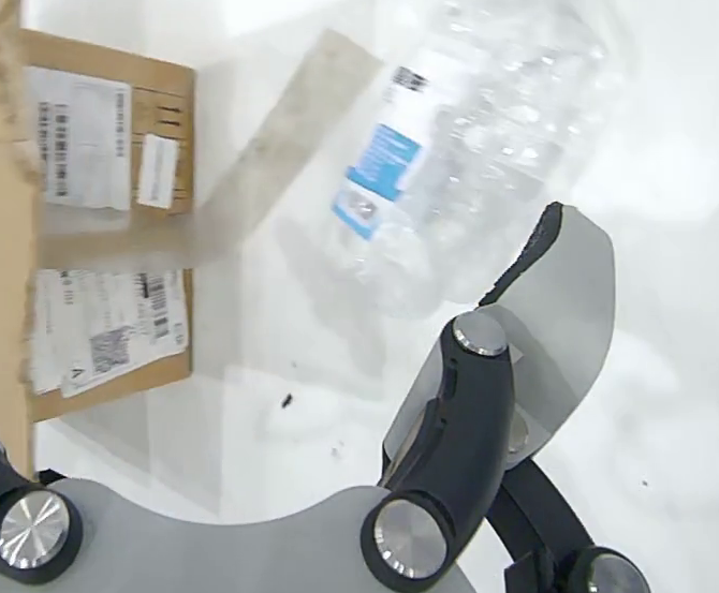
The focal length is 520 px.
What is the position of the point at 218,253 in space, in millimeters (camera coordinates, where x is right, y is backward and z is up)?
(-105, -367, 29)

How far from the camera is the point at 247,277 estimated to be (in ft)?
1.166

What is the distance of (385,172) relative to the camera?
0.223m

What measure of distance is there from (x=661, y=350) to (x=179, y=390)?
32.1 cm

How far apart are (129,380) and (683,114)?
345mm

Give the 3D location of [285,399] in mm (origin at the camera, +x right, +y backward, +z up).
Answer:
(-51, -349, -66)

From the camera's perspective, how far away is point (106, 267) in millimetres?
322

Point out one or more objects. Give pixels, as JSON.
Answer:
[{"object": "clear plastic water bottle", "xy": [478, 136]}]

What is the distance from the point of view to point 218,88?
13.60 inches

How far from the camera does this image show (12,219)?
18.3 centimetres

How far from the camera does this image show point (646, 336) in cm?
23.7

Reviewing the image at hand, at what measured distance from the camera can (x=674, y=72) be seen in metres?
0.213

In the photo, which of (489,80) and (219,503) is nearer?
(489,80)

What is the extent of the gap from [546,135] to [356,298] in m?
0.135

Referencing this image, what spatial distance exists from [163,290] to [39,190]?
20.4 cm

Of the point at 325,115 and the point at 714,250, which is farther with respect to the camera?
the point at 325,115

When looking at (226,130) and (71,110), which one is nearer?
(71,110)

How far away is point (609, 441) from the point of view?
252 mm
